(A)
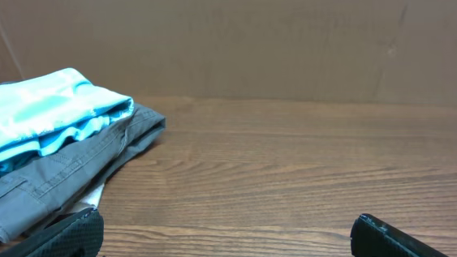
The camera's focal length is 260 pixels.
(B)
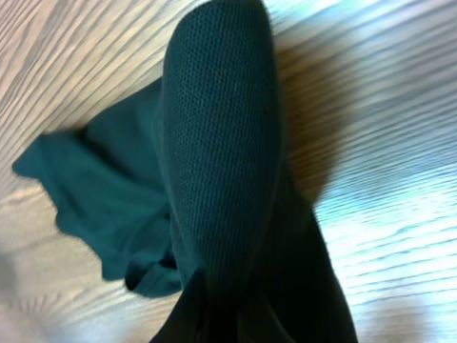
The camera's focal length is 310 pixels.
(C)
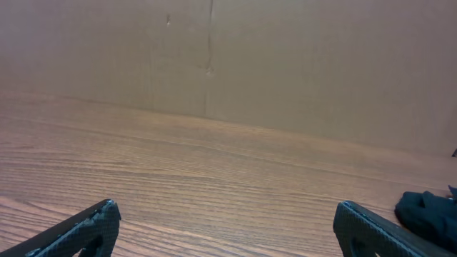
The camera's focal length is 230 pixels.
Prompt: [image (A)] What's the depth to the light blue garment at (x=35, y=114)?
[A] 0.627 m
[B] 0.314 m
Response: [B] 0.314 m

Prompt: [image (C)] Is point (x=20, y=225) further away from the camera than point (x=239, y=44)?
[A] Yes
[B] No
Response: [B] No

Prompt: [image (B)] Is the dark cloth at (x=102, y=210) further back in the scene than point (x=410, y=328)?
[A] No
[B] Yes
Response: [B] Yes

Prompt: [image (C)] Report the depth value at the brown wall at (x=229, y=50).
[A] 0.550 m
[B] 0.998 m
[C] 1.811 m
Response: [A] 0.550 m

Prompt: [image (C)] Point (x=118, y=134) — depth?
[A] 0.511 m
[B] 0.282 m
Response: [A] 0.511 m

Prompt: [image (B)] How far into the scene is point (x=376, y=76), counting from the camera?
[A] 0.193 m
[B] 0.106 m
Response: [A] 0.193 m

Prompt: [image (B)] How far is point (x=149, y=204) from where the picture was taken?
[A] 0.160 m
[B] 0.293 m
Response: [B] 0.293 m

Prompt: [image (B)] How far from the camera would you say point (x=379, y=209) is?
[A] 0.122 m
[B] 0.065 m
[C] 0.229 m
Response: [C] 0.229 m

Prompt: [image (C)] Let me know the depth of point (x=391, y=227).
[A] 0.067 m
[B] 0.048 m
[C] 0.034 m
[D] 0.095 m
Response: [A] 0.067 m

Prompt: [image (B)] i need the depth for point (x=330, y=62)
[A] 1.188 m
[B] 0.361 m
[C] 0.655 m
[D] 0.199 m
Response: [D] 0.199 m

